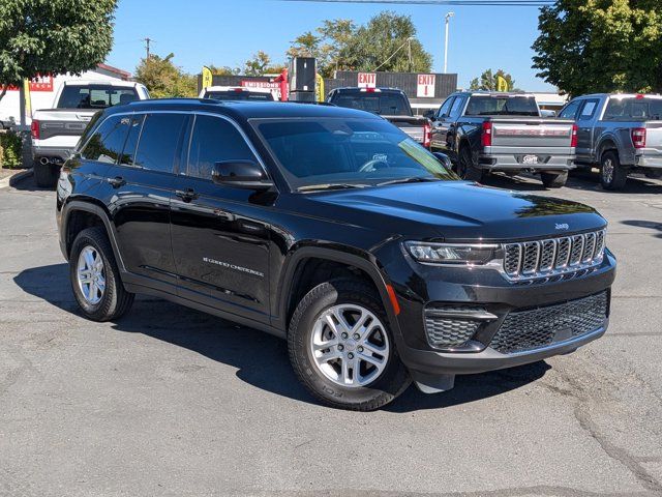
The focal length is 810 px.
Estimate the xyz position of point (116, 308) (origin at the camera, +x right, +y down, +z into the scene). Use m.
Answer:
(-1.79, 0.50, 6.81)

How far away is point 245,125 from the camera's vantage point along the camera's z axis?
5.66 meters

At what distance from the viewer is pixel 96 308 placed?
690 cm

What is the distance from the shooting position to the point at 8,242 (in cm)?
1088

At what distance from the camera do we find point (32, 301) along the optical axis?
767 cm

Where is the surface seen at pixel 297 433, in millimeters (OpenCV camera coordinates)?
(-189, 1040, 4590)

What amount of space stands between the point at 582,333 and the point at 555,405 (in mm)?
475

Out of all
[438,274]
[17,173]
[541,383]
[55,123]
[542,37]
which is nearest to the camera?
[438,274]

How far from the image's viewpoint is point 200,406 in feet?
16.4

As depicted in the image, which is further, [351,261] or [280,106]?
[280,106]

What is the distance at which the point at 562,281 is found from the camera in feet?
15.5

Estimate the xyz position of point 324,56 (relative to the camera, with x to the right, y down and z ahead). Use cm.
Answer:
(-65, -1862, 7906)

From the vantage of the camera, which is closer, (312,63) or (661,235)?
(661,235)

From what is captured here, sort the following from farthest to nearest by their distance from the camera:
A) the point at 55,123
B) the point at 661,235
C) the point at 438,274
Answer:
1. the point at 55,123
2. the point at 661,235
3. the point at 438,274

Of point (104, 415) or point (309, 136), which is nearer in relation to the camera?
point (104, 415)

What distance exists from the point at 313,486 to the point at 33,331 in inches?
142

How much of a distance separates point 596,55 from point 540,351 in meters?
22.1

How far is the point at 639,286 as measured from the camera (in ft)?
27.3

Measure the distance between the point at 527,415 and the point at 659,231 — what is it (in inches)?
312

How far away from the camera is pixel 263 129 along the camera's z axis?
18.6 ft

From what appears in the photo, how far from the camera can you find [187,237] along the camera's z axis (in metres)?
5.86

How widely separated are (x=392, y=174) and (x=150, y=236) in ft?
6.30

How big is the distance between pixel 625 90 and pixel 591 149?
7.58 metres
